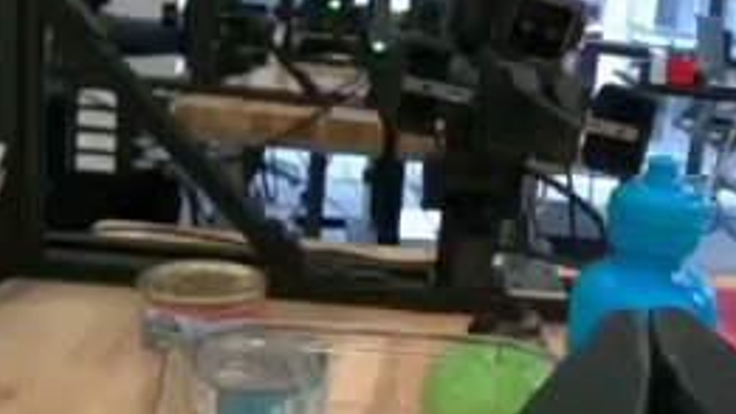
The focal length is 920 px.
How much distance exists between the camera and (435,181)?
2.443 ft

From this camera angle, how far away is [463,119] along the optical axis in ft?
2.05

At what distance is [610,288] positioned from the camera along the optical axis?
424 mm

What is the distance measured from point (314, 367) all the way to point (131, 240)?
1.128ft

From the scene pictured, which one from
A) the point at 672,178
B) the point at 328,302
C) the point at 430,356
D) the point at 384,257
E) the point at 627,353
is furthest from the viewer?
the point at 384,257

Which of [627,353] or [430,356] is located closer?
[627,353]

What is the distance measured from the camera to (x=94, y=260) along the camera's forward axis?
804mm

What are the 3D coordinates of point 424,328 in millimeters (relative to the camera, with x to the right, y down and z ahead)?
(47, 97, 744)

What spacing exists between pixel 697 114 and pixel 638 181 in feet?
15.87

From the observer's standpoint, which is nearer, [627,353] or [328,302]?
[627,353]

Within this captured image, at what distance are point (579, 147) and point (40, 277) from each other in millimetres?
462

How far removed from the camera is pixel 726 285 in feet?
2.90

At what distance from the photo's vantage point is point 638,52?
4590mm

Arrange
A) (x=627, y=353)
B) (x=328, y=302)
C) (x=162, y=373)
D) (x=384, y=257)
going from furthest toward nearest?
(x=384, y=257) → (x=328, y=302) → (x=162, y=373) → (x=627, y=353)

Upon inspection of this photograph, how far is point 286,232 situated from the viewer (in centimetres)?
78.4

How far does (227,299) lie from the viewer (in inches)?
25.79

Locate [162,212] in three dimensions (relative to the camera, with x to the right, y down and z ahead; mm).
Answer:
(-406, 11, 2026)

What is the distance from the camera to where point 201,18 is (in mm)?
2149

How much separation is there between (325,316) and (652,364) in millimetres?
679

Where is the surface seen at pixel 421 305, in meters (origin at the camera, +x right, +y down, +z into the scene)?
(0.047, 0.082, 0.775)

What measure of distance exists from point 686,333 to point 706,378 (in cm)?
1.2
